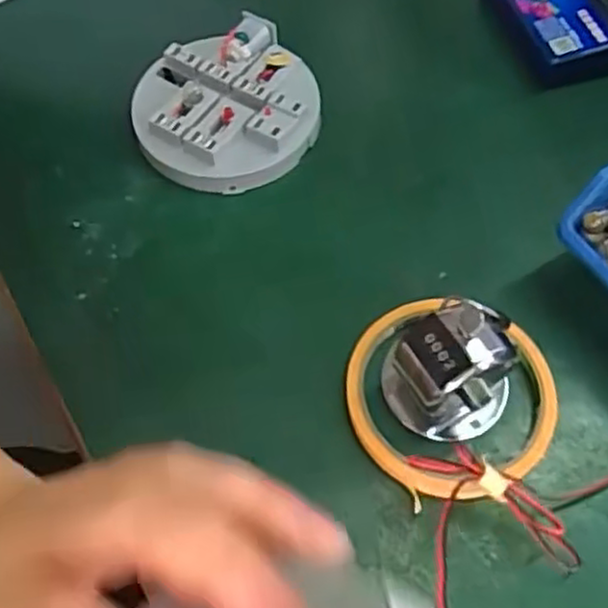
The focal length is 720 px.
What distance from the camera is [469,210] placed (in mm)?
383

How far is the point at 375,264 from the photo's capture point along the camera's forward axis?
1.196 ft

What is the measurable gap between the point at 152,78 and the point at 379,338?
8.08 inches

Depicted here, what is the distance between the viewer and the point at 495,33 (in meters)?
0.421

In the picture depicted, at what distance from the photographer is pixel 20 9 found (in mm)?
470

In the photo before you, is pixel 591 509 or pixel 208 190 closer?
pixel 591 509

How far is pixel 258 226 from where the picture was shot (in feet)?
1.236

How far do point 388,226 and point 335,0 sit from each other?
0.201 m

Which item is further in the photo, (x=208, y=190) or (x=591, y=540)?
(x=208, y=190)

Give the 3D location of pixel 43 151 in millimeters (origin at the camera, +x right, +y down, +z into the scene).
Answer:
(-155, -91, 417)

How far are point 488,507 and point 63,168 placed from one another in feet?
0.943

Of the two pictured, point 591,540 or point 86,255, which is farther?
point 86,255

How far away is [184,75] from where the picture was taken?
0.403 meters

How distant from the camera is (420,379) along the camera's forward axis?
0.295 metres

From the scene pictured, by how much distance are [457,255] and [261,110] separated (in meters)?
0.130

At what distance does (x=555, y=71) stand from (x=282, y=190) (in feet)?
0.557

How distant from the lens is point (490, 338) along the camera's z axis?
0.968 ft

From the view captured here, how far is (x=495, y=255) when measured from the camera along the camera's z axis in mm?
369

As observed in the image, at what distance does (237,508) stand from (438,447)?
15.7cm

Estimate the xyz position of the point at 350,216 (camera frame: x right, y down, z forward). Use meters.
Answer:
(0.024, -0.047, 0.378)

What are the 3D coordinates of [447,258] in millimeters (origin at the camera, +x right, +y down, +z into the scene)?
(72, -24, 369)
